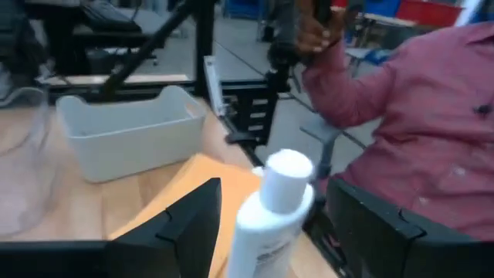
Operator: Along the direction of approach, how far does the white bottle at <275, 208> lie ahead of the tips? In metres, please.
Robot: 0.015 m.
